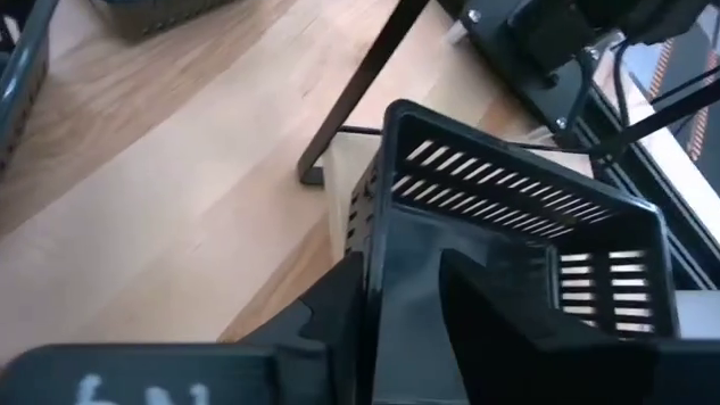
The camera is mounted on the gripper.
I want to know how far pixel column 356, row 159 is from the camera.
17.1 cm.
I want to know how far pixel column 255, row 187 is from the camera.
19.3 cm.
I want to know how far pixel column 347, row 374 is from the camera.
8.0 cm.
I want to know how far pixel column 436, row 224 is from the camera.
17.1 cm.
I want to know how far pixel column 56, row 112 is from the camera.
16.0 cm.
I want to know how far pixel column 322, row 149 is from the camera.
17.4 cm.
